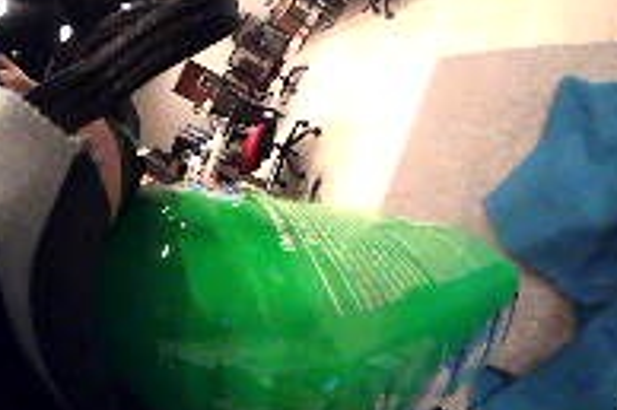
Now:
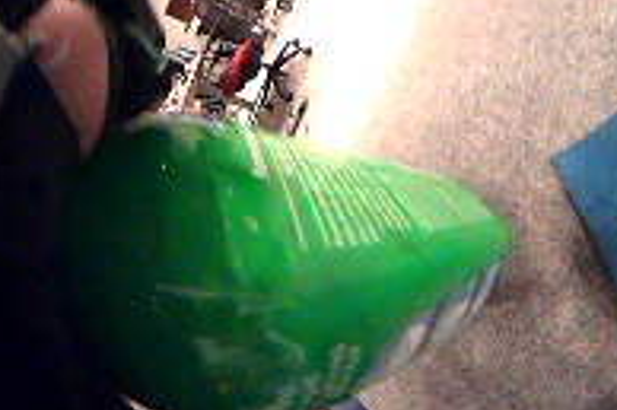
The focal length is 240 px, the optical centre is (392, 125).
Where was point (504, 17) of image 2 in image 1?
[452, 134]
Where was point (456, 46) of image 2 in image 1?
[431, 150]
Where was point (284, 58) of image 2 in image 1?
[295, 138]
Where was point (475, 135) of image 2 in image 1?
[442, 195]
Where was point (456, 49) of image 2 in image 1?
[431, 152]
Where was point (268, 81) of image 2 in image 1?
[281, 159]
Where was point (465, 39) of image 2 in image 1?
[435, 147]
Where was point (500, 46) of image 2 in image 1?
[451, 150]
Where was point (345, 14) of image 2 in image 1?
[347, 96]
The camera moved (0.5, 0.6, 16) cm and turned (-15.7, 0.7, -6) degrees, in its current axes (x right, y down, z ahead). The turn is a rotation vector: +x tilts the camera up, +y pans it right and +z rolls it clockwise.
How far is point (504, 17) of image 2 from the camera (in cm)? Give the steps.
Same point in image 1: (452, 134)
Lens distortion: too large to triangulate
Depth: about 13.7 cm
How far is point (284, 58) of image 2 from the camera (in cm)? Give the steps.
Same point in image 1: (295, 138)
Lens distortion: too large to triangulate
Depth: about 170.8 cm
